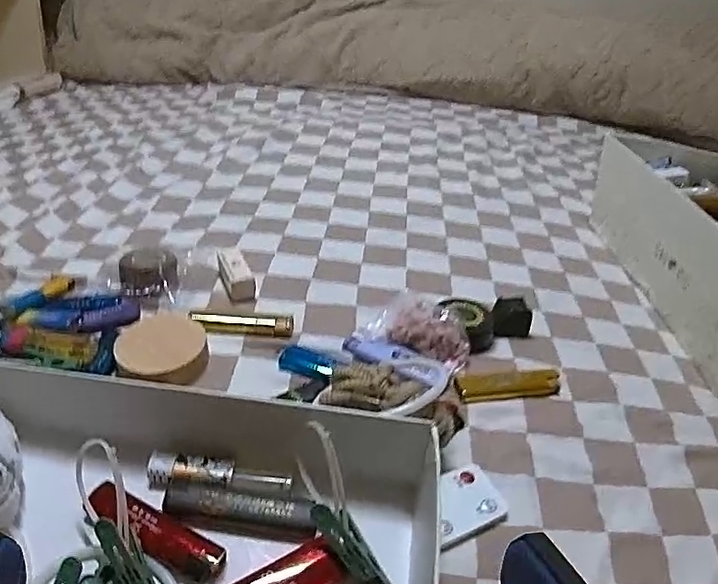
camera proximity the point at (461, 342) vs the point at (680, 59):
The point at (461, 342)
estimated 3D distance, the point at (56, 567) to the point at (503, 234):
514 mm
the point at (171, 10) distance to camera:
1029 mm
